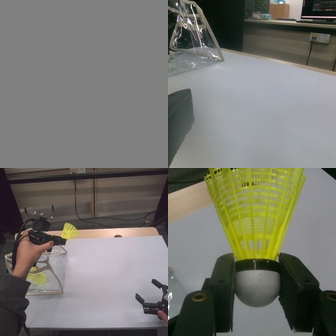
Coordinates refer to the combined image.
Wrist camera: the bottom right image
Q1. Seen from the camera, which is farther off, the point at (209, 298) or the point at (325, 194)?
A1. the point at (325, 194)

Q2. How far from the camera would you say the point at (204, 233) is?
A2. It's about 39.2 centimetres away.

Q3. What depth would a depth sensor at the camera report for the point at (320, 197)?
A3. 53.0 centimetres, roughly.

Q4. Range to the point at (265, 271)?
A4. 9.3 centimetres.

